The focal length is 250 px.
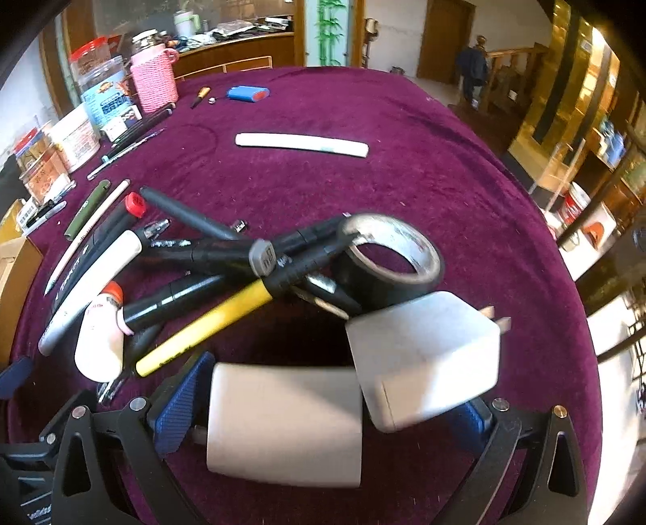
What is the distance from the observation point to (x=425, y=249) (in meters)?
0.122

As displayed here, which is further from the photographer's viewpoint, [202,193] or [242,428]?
[202,193]

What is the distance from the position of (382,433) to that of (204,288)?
0.106 metres

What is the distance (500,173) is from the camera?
19.2 centimetres

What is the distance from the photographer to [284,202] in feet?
0.548

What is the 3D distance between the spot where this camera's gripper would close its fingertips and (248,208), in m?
0.105

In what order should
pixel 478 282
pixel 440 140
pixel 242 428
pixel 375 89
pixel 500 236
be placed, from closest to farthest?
pixel 242 428, pixel 478 282, pixel 500 236, pixel 440 140, pixel 375 89

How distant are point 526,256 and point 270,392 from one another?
0.647 feet

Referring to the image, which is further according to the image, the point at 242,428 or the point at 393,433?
the point at 393,433

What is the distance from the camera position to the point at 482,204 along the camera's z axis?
173 mm

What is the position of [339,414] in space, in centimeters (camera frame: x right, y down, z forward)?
(0.7, 4.6, 7.4)

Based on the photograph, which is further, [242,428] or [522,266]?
[522,266]

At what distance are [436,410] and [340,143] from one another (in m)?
0.209

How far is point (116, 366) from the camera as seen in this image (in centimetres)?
9.1

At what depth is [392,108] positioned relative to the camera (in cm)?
27.7

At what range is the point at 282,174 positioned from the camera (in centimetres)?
18.4

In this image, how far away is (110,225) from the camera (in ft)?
0.301

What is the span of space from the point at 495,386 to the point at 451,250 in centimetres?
9.0

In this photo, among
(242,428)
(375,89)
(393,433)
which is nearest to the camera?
(242,428)

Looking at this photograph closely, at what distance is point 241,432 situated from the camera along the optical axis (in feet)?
0.230

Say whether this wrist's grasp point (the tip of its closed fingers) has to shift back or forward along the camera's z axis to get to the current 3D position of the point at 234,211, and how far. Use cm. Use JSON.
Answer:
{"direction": "forward", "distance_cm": 3.4}

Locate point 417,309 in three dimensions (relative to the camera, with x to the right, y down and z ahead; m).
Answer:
(0.038, 0.012, 0.091)

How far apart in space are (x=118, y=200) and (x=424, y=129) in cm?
35.3

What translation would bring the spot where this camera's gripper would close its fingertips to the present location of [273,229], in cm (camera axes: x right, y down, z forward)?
(-3.0, -6.8, 2.4)

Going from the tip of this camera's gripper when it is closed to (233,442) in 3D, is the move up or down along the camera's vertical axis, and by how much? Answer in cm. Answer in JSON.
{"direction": "down", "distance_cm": 2.0}

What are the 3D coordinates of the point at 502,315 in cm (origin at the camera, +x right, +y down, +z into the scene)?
(11.3, 2.3, 12.1)

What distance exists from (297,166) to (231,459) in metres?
0.199
